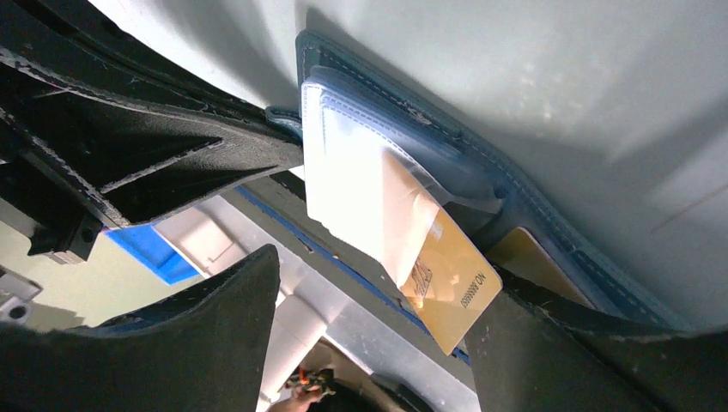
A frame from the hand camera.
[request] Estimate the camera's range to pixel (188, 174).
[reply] 15.7 cm or so.
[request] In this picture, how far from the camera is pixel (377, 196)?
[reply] 13.0 cm.
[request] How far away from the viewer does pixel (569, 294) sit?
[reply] Somewhere near 9.9 cm.
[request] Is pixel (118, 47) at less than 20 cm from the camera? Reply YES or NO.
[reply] YES
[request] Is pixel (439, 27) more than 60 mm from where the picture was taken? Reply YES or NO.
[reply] YES
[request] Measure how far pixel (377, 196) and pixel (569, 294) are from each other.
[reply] Estimated: 6.6 cm.
